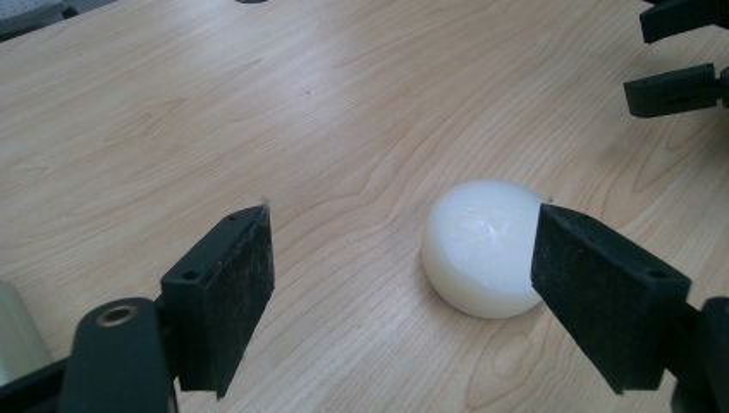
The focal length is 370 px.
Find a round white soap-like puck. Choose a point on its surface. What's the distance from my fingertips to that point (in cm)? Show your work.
Where the fingertips would meet: pixel (396, 231), depth ≈ 11.4 cm
Round white soap-like puck: pixel (478, 234), depth ≈ 16.6 cm
Ahead = object depth - fingertip depth = 16.6 - 11.4 = 5.2 cm
Right of the fingertips ≈ 4.1 cm
Down from the fingertips ≈ 0.5 cm
Straight-line distance = √(ahead² + right² + down²) = √(5.2² + 4.1² + 0.5²) = 6.6 cm
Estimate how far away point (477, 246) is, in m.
0.16
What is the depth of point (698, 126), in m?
0.25
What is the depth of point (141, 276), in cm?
19.9
